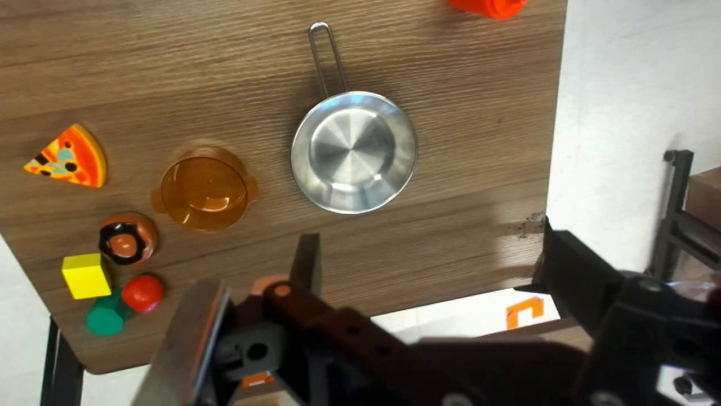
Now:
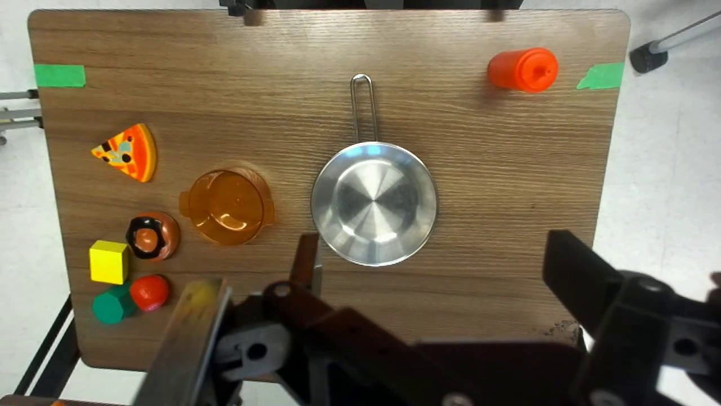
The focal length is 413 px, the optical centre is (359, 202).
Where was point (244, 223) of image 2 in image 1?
[225, 203]
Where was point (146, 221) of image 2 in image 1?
[117, 226]
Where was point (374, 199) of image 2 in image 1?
[351, 148]
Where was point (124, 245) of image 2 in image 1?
[97, 254]
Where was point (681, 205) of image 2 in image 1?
[590, 69]
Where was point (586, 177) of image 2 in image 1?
[543, 84]
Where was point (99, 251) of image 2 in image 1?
[74, 270]
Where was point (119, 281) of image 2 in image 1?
[107, 292]
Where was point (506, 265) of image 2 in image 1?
[481, 180]
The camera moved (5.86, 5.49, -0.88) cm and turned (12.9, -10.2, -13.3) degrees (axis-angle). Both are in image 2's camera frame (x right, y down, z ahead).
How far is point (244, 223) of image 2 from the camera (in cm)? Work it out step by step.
Same point in image 1: (225, 203)
Lens distortion: small
Corrected for the turn = (225, 203) rotated by (-12.9, 10.2, 13.3) degrees = (293, 273)
Parallax in y = 273 - 223 = 50 px
Pixels from centre = 273 - 202 = 71 px
Depth = (focal length * move down - pixels from centre * move ahead) / parallax = (413 * 5.49 - 71 * (-0.88)) / 50 = (2267.37 - (-62.48)) / 50 = 2329.85 / 50 = 46.6 cm
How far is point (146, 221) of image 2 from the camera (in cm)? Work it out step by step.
Same point in image 1: (117, 226)
Lens distortion: small
Corrected for the turn = (117, 226) rotated by (-12.9, 10.2, 13.3) degrees = (193, 270)
Parallax in y = 270 - 221 = 49 px
Pixels from centre = 270 - 202 = 68 px
Depth = (focal length * move down - pixels from centre * move ahead) / parallax = (413 * 5.49 - 68 * (-0.88)) / 49 = (2267.37 - (-59.84)) / 49 = 2327.21 / 49 = 47.5 cm
